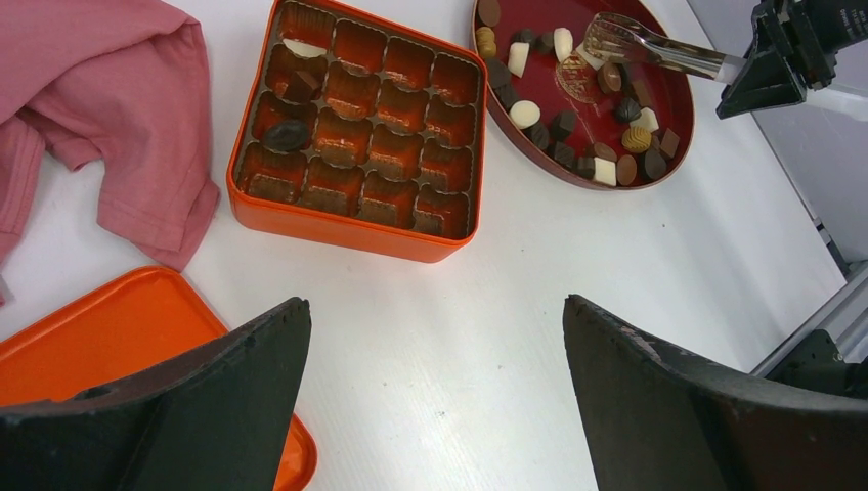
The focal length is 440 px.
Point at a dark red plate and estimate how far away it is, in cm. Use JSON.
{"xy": [562, 87], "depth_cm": 49.5}
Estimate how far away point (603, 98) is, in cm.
51.5
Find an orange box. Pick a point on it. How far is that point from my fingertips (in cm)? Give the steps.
Where the fingertips would meet: pixel (435, 302), depth ≈ 14.9 cm
Orange box: pixel (375, 191), depth ≈ 35.4 cm
Forward = object depth - fingertip depth = 35.4 - 14.9 = 20.5 cm
Right of the fingertips ≈ -5.1 cm
Down from the fingertips ≈ -6.3 cm
Straight-line distance = sqrt(forward^2 + right^2 + down^2) = sqrt(20.5^2 + (-5.1)^2 + (-6.3)^2) = 22.0 cm
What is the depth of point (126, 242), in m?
0.305
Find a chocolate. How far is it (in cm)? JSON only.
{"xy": [285, 138], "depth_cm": 33.3}
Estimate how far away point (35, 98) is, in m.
0.275
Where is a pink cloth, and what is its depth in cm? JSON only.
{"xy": [106, 86], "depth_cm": 27.9}
